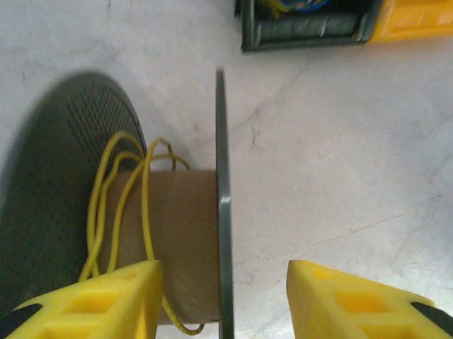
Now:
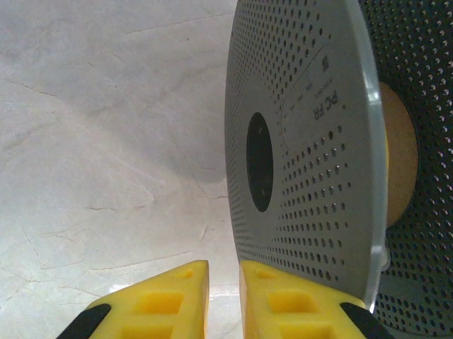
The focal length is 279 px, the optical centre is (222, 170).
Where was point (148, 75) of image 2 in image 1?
hidden
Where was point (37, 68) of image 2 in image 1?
out of view
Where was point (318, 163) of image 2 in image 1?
out of view
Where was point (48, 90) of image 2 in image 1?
out of view
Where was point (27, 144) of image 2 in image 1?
out of view
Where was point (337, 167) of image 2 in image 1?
out of view
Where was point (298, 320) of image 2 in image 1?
on the gripper
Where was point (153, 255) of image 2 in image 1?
out of view
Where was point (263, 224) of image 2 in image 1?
out of view
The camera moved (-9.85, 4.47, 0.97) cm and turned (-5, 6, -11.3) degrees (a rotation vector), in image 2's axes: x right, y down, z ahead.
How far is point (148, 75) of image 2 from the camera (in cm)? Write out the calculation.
Match in image 1: hidden, so can't triangulate
Depth by eye ≈ 24.3 cm
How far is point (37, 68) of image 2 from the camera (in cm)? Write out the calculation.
Match in image 1: out of view, so can't triangulate
Depth by eye ≈ 23.0 cm
